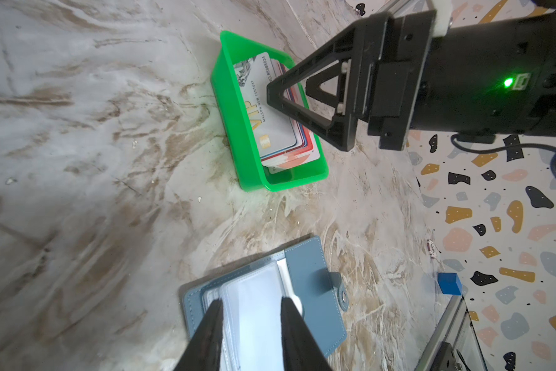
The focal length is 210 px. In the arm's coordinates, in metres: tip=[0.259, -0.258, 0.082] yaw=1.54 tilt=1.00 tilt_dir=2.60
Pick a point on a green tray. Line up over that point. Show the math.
Green tray: at (239, 49)
Spot straight below the gripper: (192, 297)
Offset right in the picture ≈ 0.010 m
Offset up in the picture ≈ 0.192 m
Picture right, in the arm's axes = (cos(yaw), sin(yaw)) = (cos(1.54), sin(1.54)) = (0.031, 1.000)
Picture up, in the arm's axes = (-sin(yaw), cos(yaw)) = (-1.000, 0.031)
Move = offset right × picture right + offset up × picture up = 0.010 × (0.031, 1.000) + 0.192 × (-1.000, 0.031) = (-0.192, 0.016) m
Goal = tip + move = (0.259, -0.258) + (-0.192, 0.016) = (0.067, -0.242) m
Length of the move = √((-0.192)² + 0.016²) = 0.193 m
Lined up already (within 0.02 m)? 0.193 ≥ 0.02, so no
